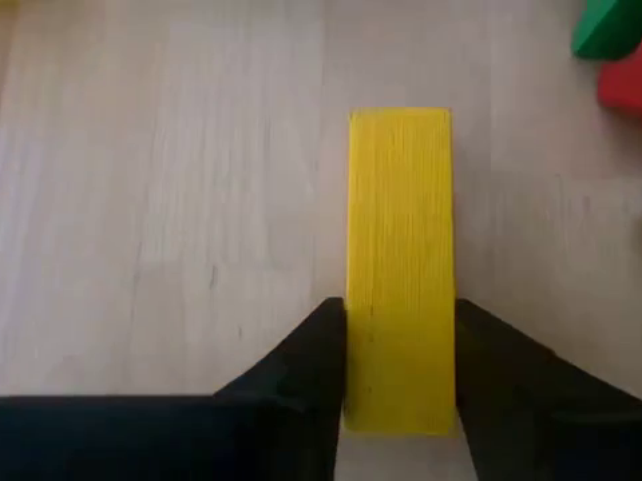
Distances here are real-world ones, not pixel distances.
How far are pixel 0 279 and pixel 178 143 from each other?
0.061 meters

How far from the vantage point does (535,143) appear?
11.5cm

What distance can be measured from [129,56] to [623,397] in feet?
0.474

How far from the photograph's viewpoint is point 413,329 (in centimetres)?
9.1

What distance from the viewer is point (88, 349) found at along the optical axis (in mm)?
116

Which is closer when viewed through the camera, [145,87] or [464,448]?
[464,448]

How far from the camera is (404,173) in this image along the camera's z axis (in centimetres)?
9.7

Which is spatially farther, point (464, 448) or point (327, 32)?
point (327, 32)

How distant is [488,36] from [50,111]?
0.421 ft

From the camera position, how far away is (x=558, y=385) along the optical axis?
0.061 metres

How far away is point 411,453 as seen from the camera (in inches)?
4.10

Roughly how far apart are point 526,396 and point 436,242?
0.039m

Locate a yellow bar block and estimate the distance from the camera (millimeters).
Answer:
(401, 267), 94 millimeters

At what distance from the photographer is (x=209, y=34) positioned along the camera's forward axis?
12.9cm

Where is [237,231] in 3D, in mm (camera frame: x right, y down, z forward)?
(-22, -2, 118)

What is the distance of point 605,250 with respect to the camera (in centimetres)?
10.8

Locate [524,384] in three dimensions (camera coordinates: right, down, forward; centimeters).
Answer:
(3.1, 2.2, 6.3)
